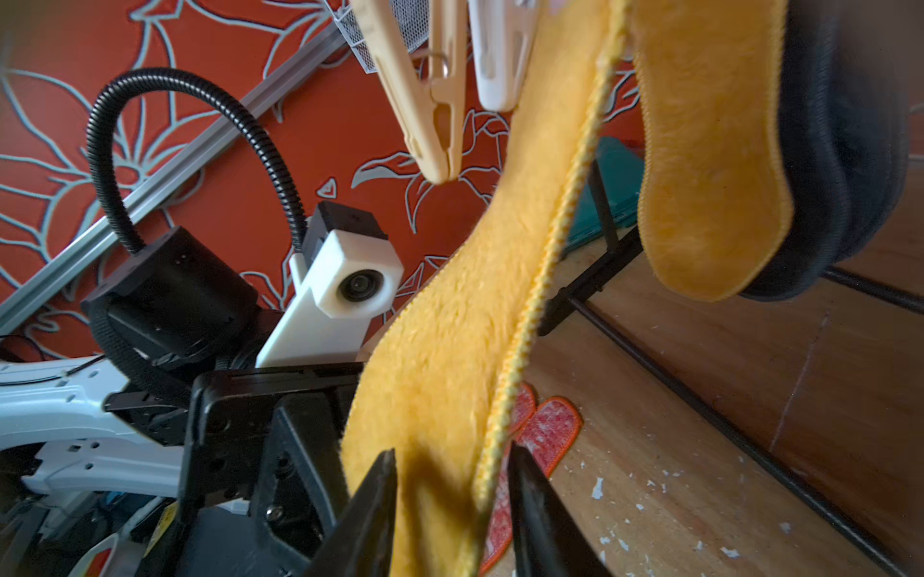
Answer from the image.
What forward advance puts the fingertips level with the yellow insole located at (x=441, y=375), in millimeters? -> 11mm.
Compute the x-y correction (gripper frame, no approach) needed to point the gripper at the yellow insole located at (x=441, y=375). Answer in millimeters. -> 4mm left, 22mm up.
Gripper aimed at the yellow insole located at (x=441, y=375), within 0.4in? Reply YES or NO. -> NO.
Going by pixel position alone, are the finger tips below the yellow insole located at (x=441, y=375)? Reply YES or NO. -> YES.
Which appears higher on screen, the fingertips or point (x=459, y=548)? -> The fingertips.
